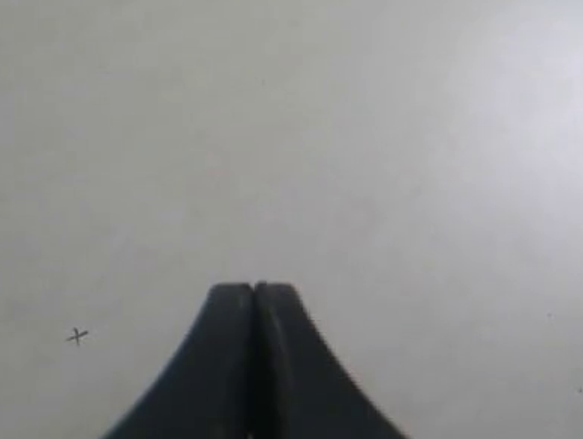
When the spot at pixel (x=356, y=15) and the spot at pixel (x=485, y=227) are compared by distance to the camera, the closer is the spot at pixel (x=485, y=227).
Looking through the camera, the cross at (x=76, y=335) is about 34 centimeters away.
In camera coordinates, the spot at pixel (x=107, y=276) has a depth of 36 centimeters.
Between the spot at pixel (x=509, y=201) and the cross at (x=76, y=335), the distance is 26 centimeters.
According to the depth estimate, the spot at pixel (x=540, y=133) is 48 centimeters from the camera.
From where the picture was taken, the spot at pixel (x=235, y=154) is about 42 centimeters away.
